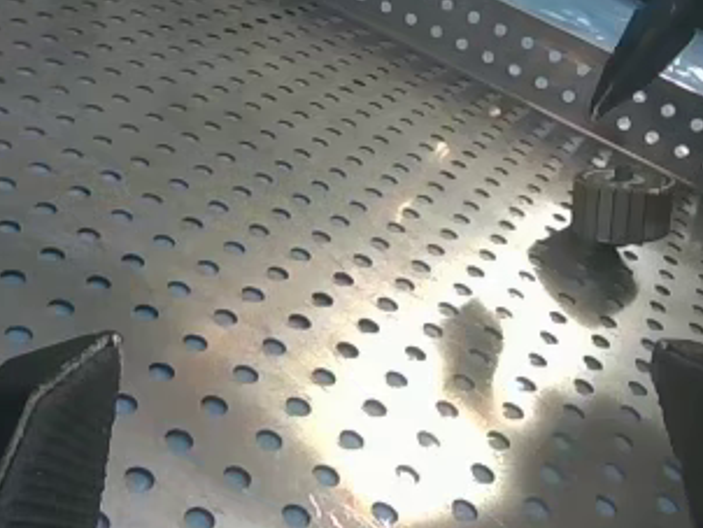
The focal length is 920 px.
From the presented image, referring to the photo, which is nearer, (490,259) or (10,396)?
(10,396)

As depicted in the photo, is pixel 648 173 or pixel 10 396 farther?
pixel 648 173

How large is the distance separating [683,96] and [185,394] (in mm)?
323

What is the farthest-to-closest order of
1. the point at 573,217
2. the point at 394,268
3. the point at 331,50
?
the point at 331,50, the point at 573,217, the point at 394,268

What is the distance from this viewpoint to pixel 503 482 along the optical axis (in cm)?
22.6

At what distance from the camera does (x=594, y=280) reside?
33.3 cm

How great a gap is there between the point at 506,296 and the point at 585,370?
0.118ft

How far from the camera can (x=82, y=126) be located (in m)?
0.289

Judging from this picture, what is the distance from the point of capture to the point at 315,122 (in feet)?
1.181

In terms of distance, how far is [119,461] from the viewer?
0.185 m

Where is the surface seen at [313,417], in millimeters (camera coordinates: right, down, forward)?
(-10, 37, 219)

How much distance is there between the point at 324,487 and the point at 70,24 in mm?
233

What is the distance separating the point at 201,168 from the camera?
0.297 metres

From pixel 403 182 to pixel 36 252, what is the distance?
0.156m

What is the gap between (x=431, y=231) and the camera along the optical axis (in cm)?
32.1

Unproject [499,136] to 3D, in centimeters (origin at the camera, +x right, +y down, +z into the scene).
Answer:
(6.5, -5.8, 41.7)

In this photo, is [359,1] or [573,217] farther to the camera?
[359,1]

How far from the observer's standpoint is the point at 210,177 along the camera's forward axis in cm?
29.3

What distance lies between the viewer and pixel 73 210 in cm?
24.8

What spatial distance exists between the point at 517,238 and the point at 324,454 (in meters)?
0.155

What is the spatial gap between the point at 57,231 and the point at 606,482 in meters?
0.159

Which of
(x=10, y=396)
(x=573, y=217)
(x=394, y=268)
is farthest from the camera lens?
(x=573, y=217)

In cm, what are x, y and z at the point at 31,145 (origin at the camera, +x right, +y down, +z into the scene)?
(-9.7, -3.6, 26.9)
